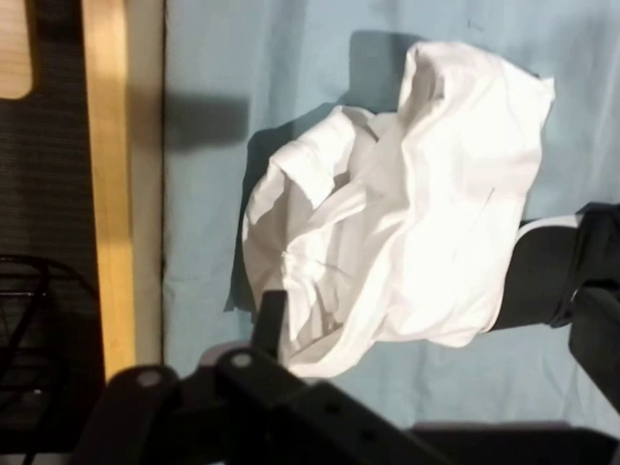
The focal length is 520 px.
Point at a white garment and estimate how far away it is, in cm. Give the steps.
Position in the image: (385, 208)
Endpoints: (341, 372), (432, 43)
Size in the image = √((432 − 341)² + (372 − 43)²) = 341 px
Actual size ≈ 23.4 cm
Distance = focal length × actual size ÷ size in the image = 520 × 23.4 ÷ 341 = 35.7 cm
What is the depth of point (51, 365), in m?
1.483
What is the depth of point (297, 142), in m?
0.382
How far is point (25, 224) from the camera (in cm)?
129.2
